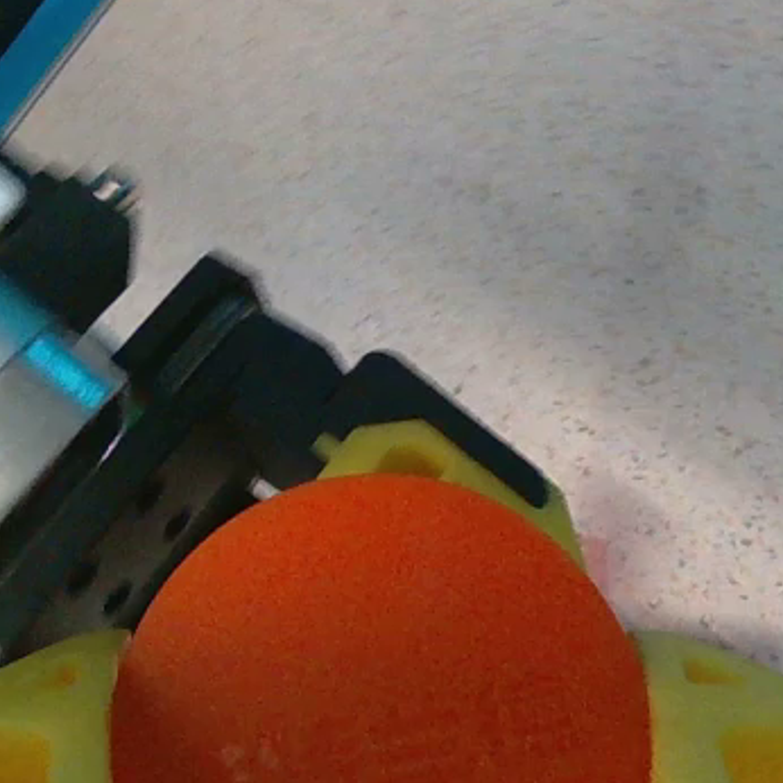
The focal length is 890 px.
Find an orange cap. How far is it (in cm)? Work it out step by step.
Position in the image: (379, 691)
Edge pixels: (118, 684), (643, 684)
Size in pixels = 643 - 118 = 525 px
Physical size ≈ 4.3 cm
Distance from the camera = focal length × physical size / size in pixels = 890 × 4.3 / 525 = 7.3 cm
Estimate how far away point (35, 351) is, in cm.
8.6
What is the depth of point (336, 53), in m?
0.519
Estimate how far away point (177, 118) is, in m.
0.555
